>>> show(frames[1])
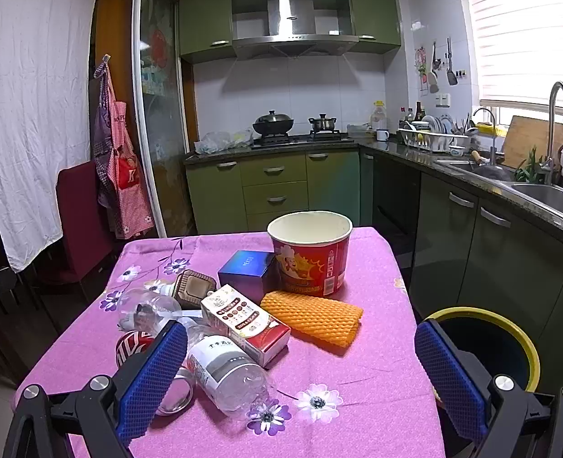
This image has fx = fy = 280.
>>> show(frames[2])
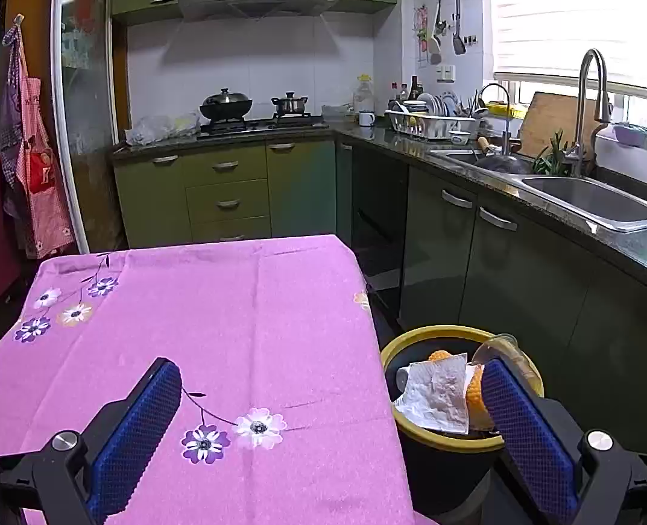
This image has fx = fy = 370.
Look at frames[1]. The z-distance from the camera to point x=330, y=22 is seven feet.
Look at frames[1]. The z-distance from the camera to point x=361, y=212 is seven feet.
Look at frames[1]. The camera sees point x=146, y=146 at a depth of four feet.
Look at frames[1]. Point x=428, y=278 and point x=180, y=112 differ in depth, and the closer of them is point x=428, y=278.
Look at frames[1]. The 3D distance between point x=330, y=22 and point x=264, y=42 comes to three feet.
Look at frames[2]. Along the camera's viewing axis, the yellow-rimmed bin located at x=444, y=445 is one foot out.
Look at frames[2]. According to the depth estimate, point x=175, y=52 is seven feet from the camera.
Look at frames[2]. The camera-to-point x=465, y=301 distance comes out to three feet.
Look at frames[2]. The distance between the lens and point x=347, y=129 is seven feet.
